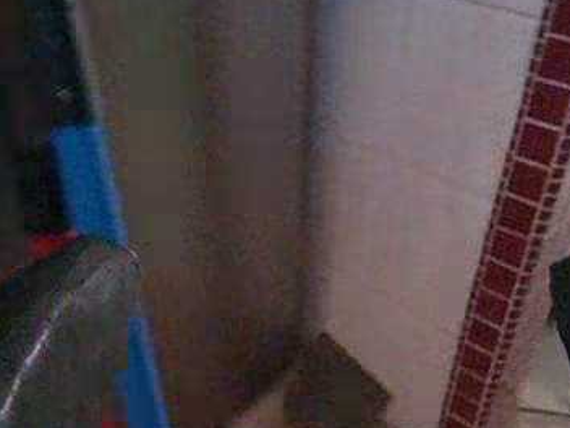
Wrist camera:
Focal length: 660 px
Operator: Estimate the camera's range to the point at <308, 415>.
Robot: I'd say 110.6 centimetres.
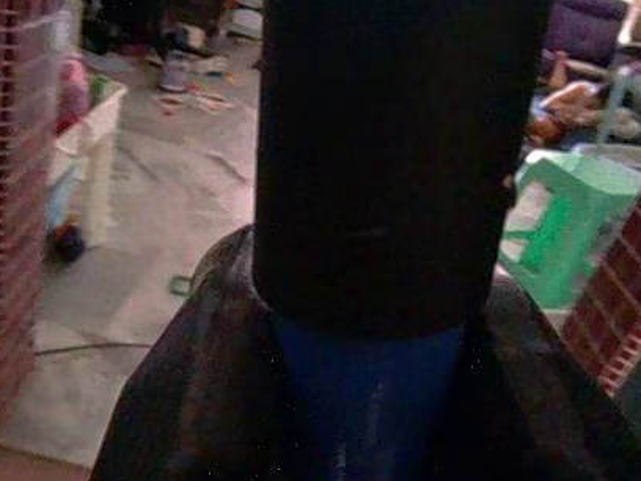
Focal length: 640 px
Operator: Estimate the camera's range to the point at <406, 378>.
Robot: I'd say 6.5 centimetres.
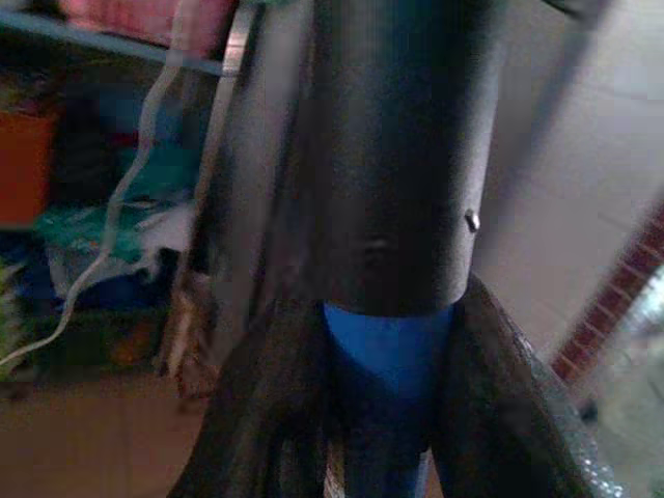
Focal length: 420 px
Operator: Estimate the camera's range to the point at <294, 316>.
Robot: I'd say 6.6 centimetres.
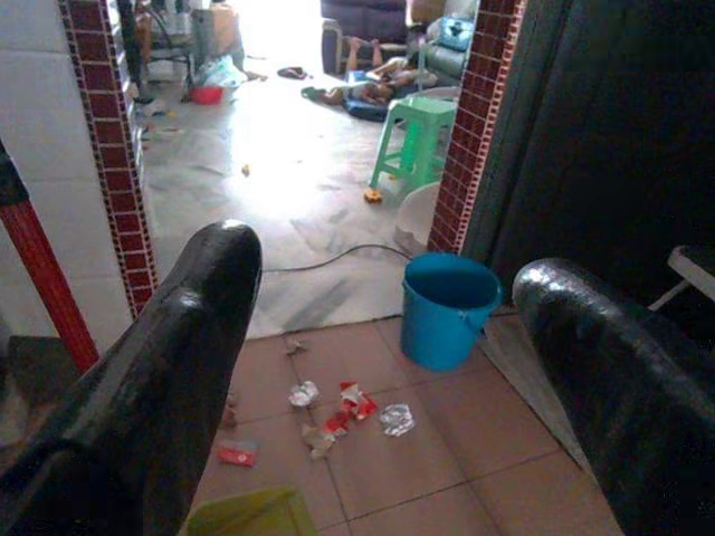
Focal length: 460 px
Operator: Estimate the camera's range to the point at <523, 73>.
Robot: I'd say 113.7 centimetres.
